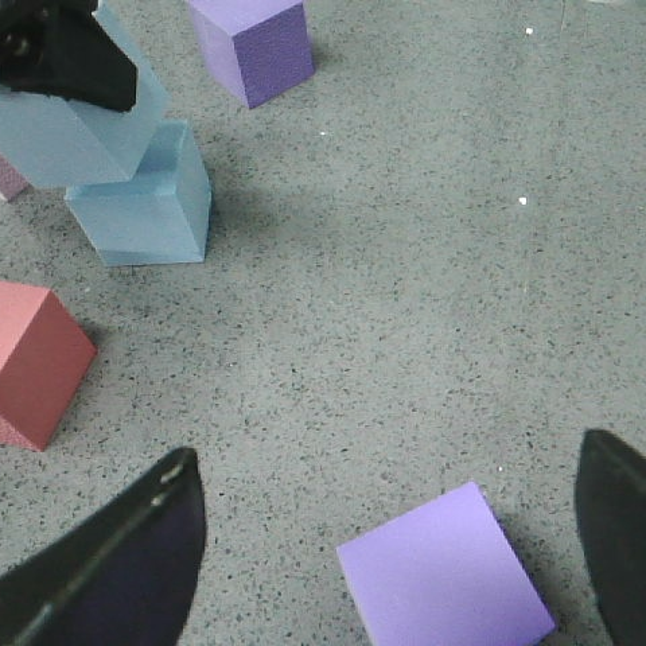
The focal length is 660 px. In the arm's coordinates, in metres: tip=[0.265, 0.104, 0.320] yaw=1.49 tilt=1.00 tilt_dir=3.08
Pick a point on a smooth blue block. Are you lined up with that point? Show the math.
Smooth blue block: at (150, 218)
Going straight down, the gripper lands: below the image
Offset right in the image ≈ -0.142 m
Offset up in the image ≈ 0.218 m
Image right, in the arm's axes = (cos(yaw), sin(yaw)) = (cos(1.49), sin(1.49)) = (0.081, 0.997)
Image up, in the arm's axes = (-sin(yaw), cos(yaw)) = (-0.997, 0.081)
Move = offset right × image right + offset up × image up = -0.142 × (0.081, 0.997) + 0.218 × (-0.997, 0.081) = (-0.229, -0.124) m
Goal = tip + move = (0.265, 0.104) + (-0.229, -0.124) = (0.036, -0.020) m
Distance to move = √((-0.229)² + (-0.124)²) = 0.260 m
Lined up (within 0.02 m)? 0.260 ≥ 0.02, so no
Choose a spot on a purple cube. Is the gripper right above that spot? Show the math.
Purple cube: at (255, 41)
Going straight down, the gripper lands: below the image
Offset right in the image ≈ -0.096 m
Offset up in the image ≈ 0.370 m
Image right, in the arm's axes = (cos(yaw), sin(yaw)) = (cos(1.49), sin(1.49)) = (0.081, 0.997)
Image up, in the arm's axes = (-sin(yaw), cos(yaw)) = (-0.997, 0.081)
Move = offset right × image right + offset up × image up = -0.096 × (0.081, 0.997) + 0.370 × (-0.997, 0.081) = (-0.377, -0.066) m
Goal = tip + move = (0.265, 0.104) + (-0.377, -0.066) = (-0.112, 0.038) m
Distance to move = √((-0.377)² + (-0.066)²) = 0.383 m
Lined up (within 0.02 m)? 0.383 ≥ 0.02, so no
